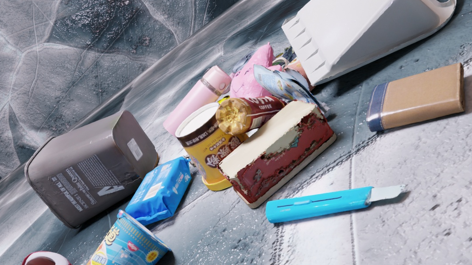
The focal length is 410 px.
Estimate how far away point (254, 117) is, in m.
0.656
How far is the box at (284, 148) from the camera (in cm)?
60.5
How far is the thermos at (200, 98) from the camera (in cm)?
100.7
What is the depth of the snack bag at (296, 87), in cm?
71.0
